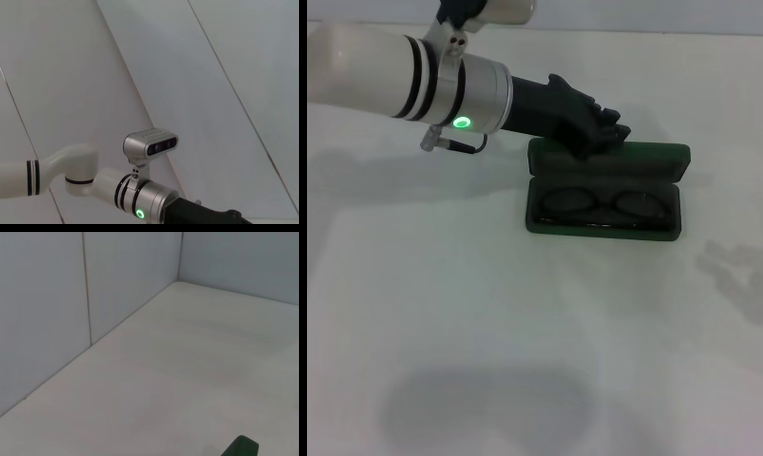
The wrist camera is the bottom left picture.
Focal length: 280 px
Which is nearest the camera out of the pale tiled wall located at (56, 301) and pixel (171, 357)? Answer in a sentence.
It looks like the pale tiled wall located at (56, 301) is nearer.
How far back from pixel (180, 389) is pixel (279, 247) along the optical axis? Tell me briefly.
9.5 inches behind.
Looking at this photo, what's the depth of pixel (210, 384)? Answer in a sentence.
Pixel (210, 384) sits about 15.7 inches away.
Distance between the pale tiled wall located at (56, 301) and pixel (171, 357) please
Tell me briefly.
About 7.6 inches, straight-line.
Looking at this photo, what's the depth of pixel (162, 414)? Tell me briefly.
13.7 inches or so.
